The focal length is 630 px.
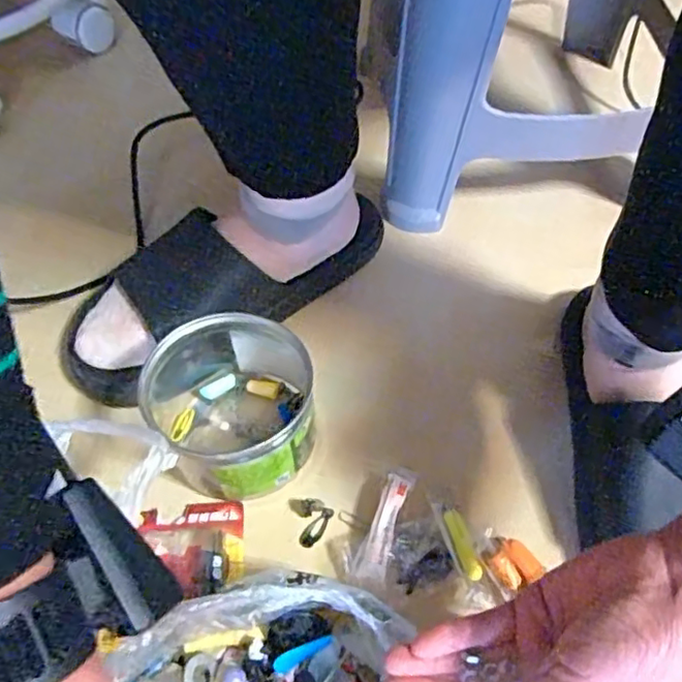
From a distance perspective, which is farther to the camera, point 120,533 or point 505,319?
point 505,319

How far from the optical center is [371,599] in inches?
12.97

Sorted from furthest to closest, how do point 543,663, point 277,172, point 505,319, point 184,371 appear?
point 505,319
point 184,371
point 277,172
point 543,663

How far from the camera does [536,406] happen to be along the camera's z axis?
483mm

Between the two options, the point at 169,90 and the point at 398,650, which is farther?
the point at 169,90

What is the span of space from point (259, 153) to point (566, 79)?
45.9 centimetres

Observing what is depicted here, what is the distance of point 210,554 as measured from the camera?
38.7 cm

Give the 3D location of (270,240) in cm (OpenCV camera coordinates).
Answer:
(-4.7, -6.8, 45.5)

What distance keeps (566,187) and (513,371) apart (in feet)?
0.593

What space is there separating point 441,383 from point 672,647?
0.281 m

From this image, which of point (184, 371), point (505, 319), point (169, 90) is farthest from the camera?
point (169, 90)

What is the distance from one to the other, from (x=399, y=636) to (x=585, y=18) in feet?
2.205

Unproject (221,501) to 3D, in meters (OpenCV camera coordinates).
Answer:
(-0.077, 0.107, 0.419)

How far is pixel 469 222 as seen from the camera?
1.896 feet

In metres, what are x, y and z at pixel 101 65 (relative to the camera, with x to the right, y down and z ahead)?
(-0.255, -0.295, 0.746)

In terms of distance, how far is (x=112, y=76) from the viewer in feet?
2.473

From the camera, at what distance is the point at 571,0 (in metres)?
0.689

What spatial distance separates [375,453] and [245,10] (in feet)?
0.908

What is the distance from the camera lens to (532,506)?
41.1 centimetres

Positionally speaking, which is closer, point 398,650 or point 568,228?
point 398,650

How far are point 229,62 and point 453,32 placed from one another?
17.7cm

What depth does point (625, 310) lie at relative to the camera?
1.193 ft

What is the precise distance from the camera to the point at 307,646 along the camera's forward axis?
13.70 inches
